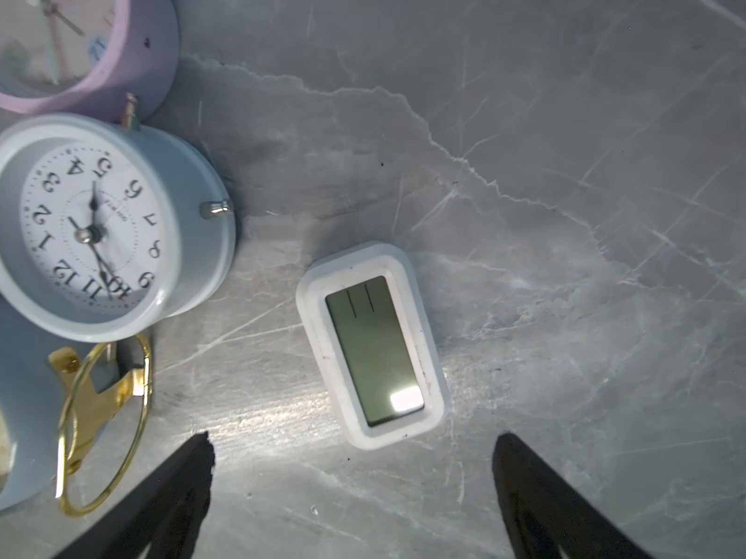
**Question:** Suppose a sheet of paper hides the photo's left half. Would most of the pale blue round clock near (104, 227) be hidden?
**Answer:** Yes

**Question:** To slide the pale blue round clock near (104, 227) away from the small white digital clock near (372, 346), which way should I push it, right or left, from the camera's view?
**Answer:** Left

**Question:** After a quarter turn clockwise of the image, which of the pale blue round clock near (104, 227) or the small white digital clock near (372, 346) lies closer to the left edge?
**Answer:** The small white digital clock

